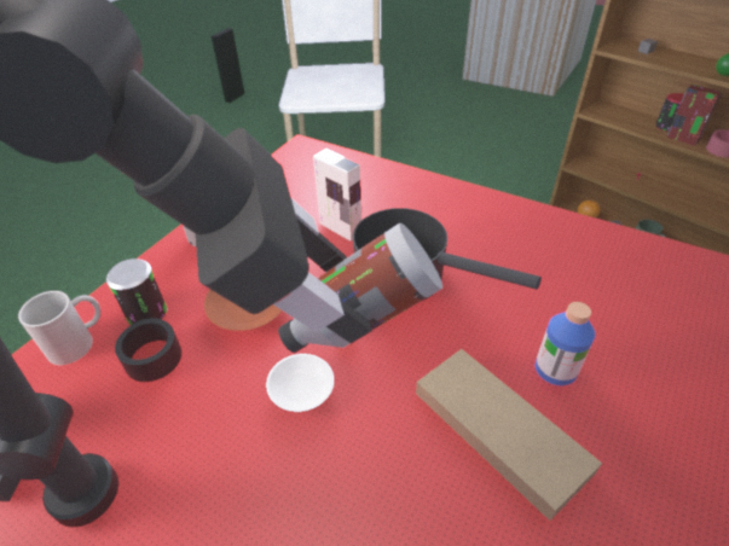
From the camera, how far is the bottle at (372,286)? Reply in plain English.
Close to 440 millimeters.
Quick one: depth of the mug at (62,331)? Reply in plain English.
The camera is 815 millimeters from the mug at (62,331).
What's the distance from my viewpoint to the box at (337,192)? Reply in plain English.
About 1013 millimeters from the camera.
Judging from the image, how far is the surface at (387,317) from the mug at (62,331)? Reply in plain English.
roughly 628 millimeters
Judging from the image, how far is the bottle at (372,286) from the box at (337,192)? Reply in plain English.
Around 600 millimeters, point to point.
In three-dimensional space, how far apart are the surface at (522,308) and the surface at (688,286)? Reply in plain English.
It comes to 302 millimeters.
